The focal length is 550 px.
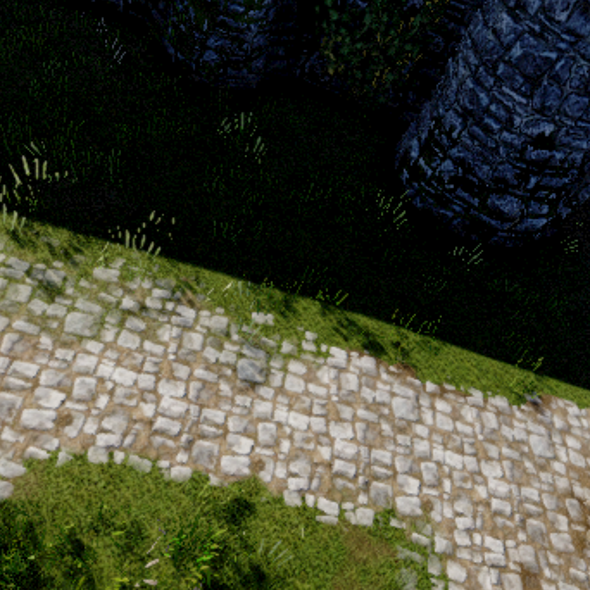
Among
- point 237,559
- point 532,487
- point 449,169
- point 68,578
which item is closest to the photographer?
point 68,578

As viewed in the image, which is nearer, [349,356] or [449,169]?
[349,356]

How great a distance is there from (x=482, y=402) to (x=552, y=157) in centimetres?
582

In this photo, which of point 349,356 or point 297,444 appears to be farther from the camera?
point 349,356

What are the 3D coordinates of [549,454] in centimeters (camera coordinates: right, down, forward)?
(466, 292, 1001)

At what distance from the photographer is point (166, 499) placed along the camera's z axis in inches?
293

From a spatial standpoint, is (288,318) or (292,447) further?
(288,318)

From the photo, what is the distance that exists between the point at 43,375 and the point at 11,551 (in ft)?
8.11

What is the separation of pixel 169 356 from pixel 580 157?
10.1m

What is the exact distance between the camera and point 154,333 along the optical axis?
9.03 metres

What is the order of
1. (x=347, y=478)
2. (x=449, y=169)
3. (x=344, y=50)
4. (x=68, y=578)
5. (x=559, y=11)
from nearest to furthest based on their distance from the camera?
(x=68, y=578), (x=347, y=478), (x=559, y=11), (x=449, y=169), (x=344, y=50)

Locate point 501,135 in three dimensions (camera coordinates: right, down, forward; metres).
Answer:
(4.50, -3.48, 11.97)

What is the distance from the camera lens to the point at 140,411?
8.09 m

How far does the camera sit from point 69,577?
21.0ft

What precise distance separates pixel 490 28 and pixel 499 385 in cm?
751

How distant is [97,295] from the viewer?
9118mm

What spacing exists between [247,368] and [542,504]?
5.51 metres

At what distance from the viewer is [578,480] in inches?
389

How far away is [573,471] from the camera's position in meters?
9.96

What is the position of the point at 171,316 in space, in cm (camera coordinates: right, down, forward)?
(-208, 37, 934)

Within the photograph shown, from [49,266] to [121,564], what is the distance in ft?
16.0

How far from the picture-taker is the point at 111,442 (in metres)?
7.69

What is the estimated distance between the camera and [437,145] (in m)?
13.3
